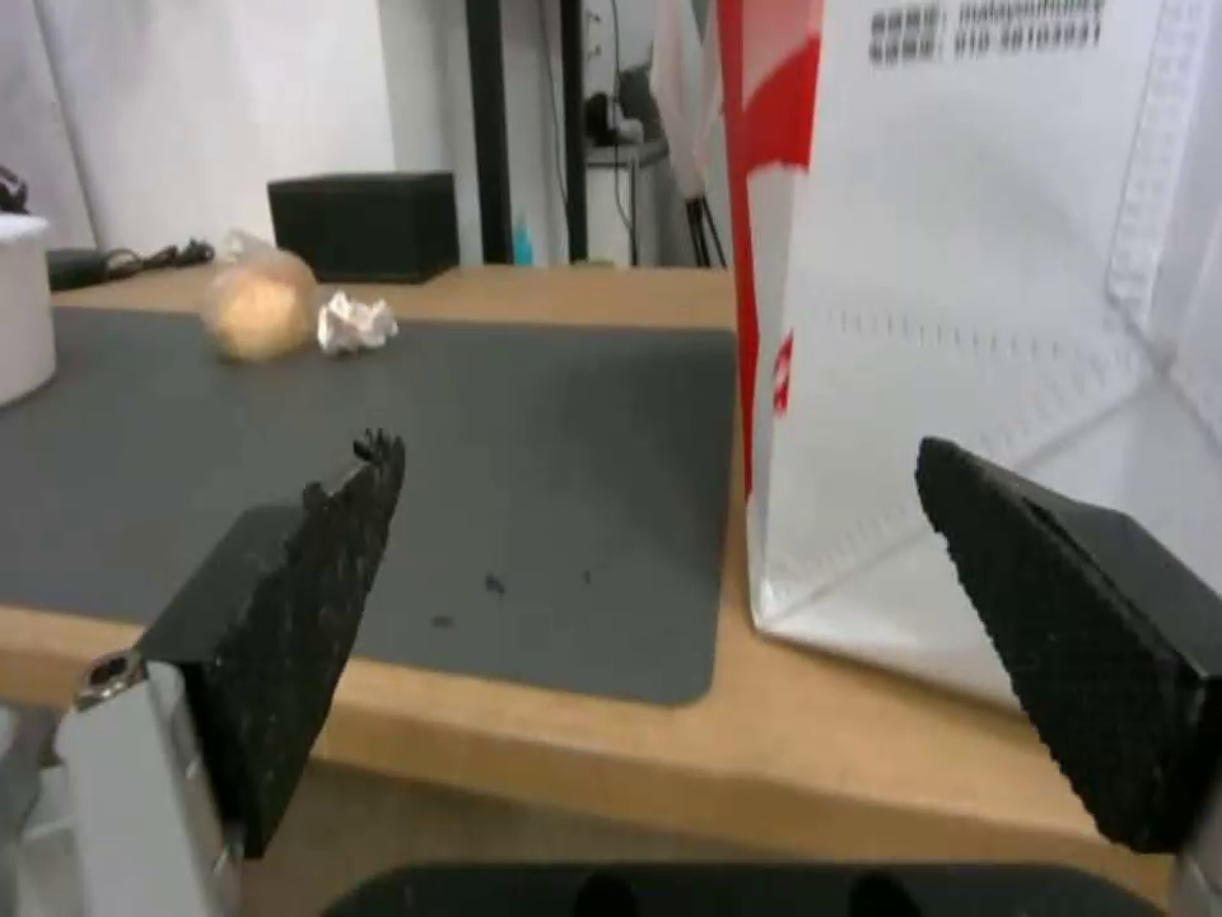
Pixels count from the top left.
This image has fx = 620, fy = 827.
the white tissue at (354, 326) len - 6.1 centimetres
which farther the white tissue at (354, 326) or the bag at (974, 182) - the white tissue
the white tissue at (354, 326) distance from the bag at (974, 182) - 47.4 centimetres
